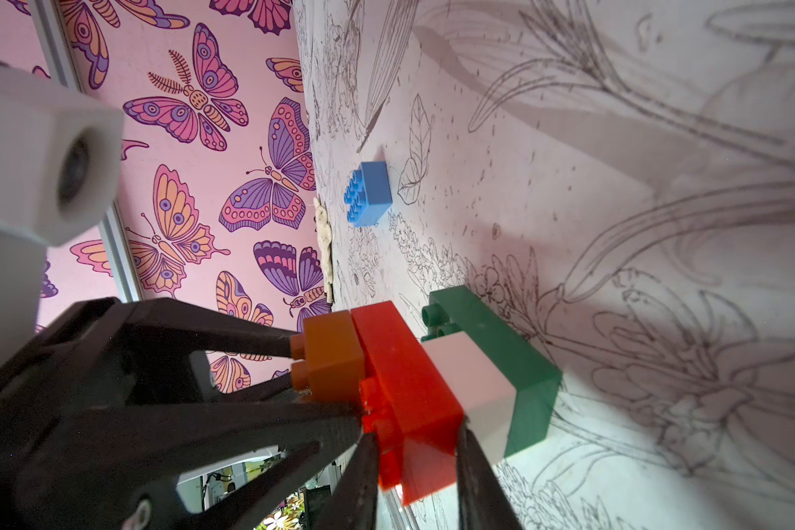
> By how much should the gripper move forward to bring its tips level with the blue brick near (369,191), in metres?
The blue brick near (369,191): 0.167 metres.
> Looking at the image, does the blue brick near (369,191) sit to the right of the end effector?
no
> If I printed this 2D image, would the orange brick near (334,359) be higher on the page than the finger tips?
Yes.
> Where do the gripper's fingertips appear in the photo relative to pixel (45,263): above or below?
In the photo, the gripper's fingertips are below pixel (45,263).
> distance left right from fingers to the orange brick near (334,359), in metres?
For the orange brick near (334,359): 0.029 metres left.
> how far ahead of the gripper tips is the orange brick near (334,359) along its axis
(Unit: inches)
It's 0.8 inches.
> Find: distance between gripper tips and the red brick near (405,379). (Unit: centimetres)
2.0 centimetres.
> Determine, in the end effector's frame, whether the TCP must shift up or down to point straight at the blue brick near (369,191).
It's up in the gripper's frame.
